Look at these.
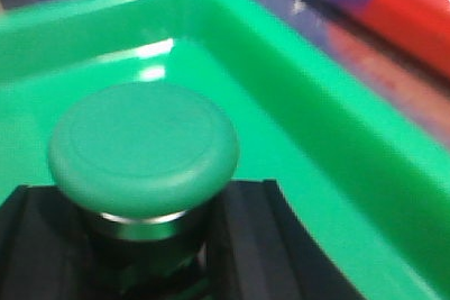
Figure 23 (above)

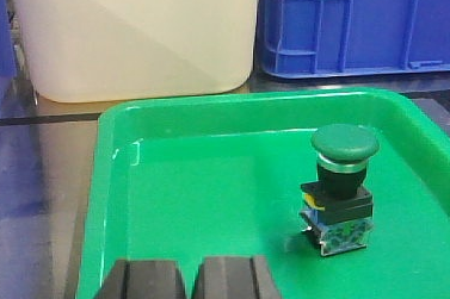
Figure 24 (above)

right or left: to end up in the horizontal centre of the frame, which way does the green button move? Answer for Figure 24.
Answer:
left
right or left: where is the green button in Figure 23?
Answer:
left
